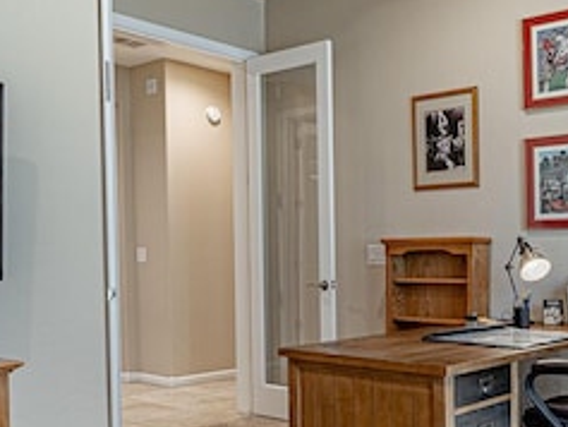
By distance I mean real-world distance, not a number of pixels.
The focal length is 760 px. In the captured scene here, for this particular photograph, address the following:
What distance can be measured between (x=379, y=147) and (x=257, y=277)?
1.25m

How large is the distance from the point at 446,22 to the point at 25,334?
2.78 meters

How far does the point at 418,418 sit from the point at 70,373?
1584 millimetres

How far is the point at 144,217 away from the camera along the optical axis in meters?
6.99

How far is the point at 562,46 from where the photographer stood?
150 inches

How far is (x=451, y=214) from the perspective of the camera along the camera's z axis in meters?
4.29

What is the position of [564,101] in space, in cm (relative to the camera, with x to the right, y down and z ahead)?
(144, -57, 379)

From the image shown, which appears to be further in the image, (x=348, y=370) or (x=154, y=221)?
(x=154, y=221)

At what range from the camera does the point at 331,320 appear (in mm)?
4854

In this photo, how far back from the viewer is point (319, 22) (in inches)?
201

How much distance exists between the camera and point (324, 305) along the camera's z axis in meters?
4.91

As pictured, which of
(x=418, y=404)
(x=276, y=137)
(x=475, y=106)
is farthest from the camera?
(x=276, y=137)

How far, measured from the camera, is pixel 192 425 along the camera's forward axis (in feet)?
16.6

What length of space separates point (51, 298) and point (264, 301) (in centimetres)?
215

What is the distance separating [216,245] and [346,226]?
7.64 feet

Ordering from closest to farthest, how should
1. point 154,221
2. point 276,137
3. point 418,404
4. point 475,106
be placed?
1. point 418,404
2. point 475,106
3. point 276,137
4. point 154,221

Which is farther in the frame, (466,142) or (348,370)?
(466,142)

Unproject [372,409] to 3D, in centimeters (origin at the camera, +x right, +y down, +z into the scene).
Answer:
(30, 66, 251)

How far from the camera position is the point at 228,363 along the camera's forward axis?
7.09 meters

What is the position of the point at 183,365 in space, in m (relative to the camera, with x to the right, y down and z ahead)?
(-0.85, 1.34, 6.74)

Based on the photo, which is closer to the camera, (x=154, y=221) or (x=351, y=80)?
(x=351, y=80)

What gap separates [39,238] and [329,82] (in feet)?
7.51

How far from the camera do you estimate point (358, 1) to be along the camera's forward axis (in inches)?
192
